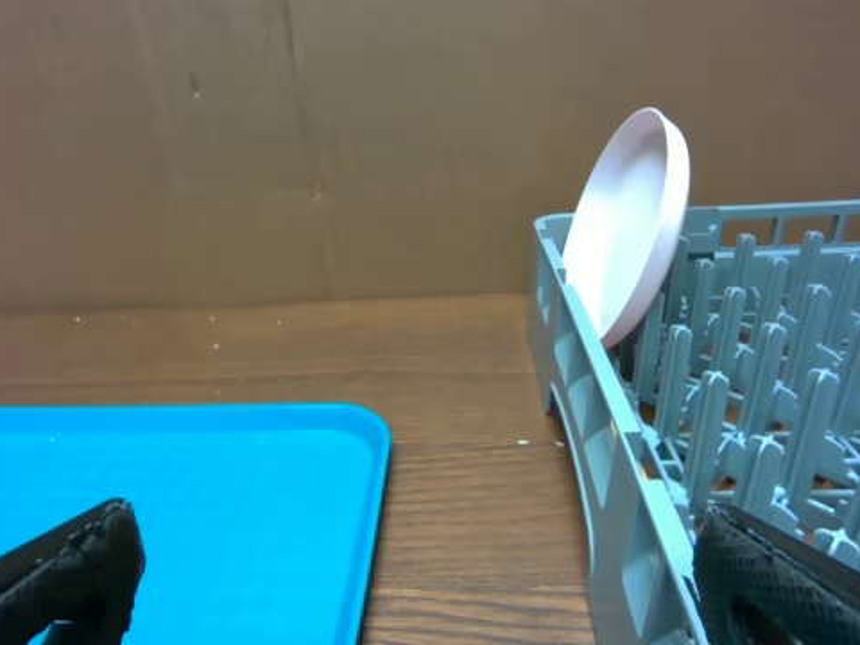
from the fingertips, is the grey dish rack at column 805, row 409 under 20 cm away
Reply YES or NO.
NO
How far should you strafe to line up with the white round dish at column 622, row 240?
Right: 15.8 cm
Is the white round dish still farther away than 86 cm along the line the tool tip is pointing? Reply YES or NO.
NO
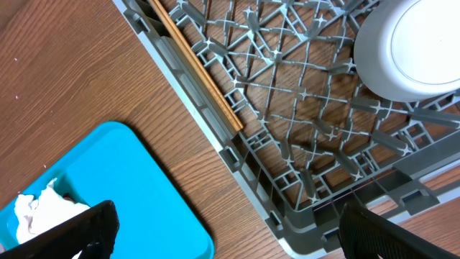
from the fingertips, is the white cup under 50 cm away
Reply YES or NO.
YES
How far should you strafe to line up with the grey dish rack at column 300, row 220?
Right: 10.0 cm
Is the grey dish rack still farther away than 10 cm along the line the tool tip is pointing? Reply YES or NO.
YES
